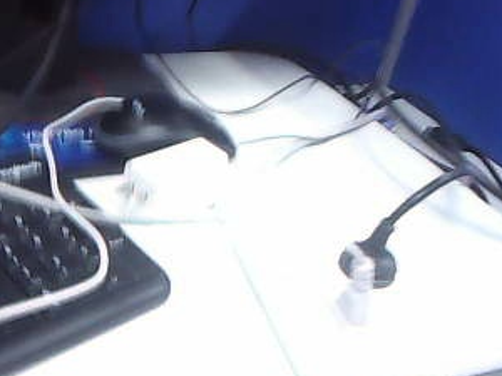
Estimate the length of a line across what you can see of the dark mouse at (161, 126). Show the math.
Physical span: about 9.7 cm
Opposite edges: (97, 126), (221, 126)
Span in pixels = 221 - 97 = 124 px
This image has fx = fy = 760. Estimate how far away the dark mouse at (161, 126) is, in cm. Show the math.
Depth = focal length * physical span / span in pixels = 760 * 9.7 / 124 = 59.5 cm
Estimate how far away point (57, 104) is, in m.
0.605
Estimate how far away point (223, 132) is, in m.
0.589
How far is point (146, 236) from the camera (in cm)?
49.8
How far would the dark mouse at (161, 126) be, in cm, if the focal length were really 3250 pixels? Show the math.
Depth = focal length * physical span / span in pixels = 3250 * 9.7 / 124 = 254.2 cm
